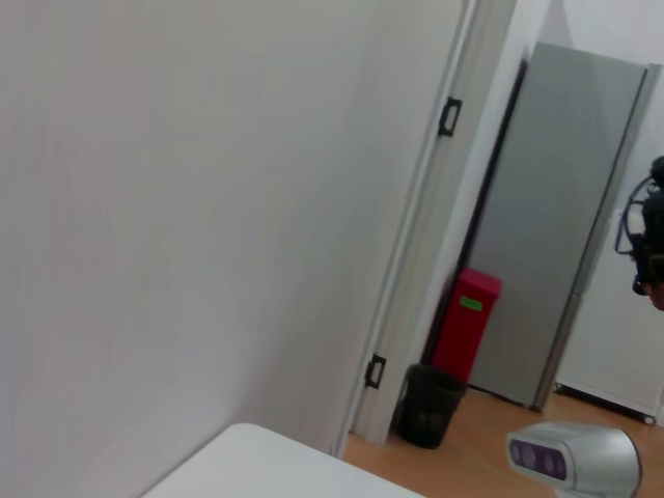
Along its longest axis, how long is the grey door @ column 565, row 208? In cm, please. 162cm.
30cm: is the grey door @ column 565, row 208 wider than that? Yes.
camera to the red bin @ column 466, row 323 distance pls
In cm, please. 284cm.
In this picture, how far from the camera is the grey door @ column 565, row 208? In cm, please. 294cm.
